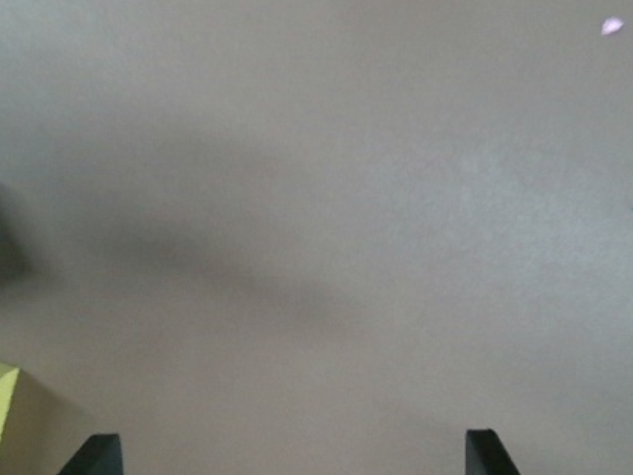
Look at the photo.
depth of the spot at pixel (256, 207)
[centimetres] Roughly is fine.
33 cm
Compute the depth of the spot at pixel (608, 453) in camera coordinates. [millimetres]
348 mm
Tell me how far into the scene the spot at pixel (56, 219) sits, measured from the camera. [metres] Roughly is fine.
0.34 m
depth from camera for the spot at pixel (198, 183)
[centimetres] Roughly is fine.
33 cm
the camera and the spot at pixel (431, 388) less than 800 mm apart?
Yes
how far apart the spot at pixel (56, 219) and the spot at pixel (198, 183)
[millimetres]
84 mm
